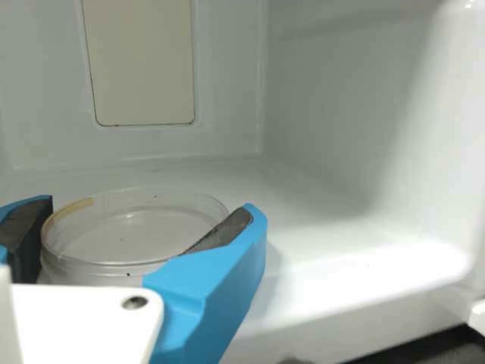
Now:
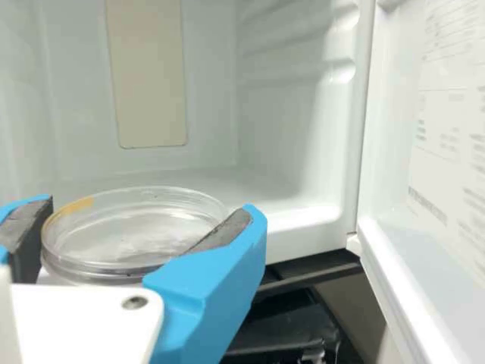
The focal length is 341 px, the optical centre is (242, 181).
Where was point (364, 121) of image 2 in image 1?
out of view
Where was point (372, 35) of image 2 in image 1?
out of view
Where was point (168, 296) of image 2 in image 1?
on the gripper
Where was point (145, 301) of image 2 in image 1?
on the gripper
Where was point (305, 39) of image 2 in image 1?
out of view
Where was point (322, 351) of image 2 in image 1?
out of view
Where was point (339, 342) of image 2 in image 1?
out of view
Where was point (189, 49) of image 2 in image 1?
out of view
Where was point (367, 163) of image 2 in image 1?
out of view
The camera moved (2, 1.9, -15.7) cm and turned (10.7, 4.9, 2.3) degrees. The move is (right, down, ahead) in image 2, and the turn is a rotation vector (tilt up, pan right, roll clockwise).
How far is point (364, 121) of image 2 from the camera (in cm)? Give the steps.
Same point in image 1: out of view, so can't triangulate
Estimated depth ≈ 29.7 cm
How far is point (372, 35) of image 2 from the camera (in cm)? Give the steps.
Same point in image 1: out of view, so can't triangulate
Estimated depth ≈ 27.6 cm
